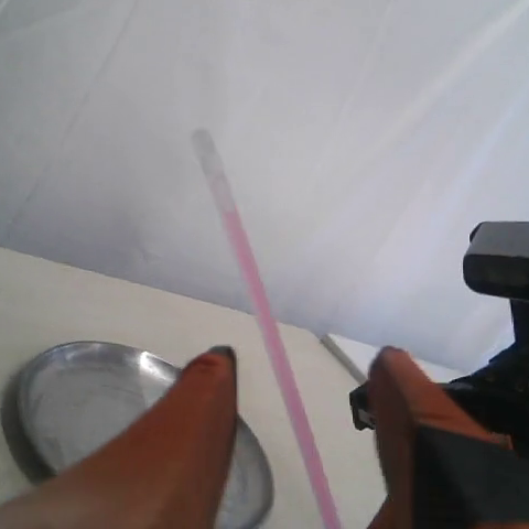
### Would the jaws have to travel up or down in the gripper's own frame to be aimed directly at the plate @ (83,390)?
down

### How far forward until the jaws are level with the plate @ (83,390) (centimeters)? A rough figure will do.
about 31 centimeters

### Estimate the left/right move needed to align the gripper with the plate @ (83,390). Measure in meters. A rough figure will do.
0.20 meters left

